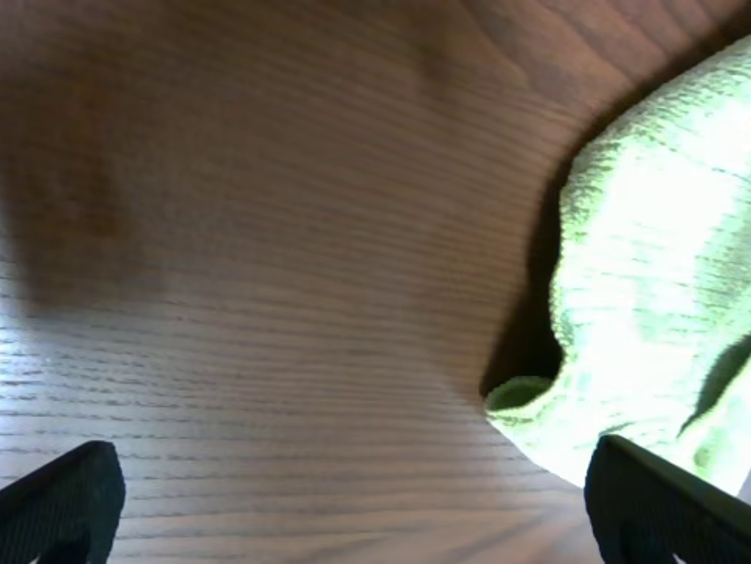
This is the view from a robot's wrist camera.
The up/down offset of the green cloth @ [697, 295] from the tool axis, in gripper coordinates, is 4 centimeters down.
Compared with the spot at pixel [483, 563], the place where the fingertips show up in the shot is higher.
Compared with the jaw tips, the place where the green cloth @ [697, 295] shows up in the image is higher.
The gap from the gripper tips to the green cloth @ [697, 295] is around 22 centimeters.
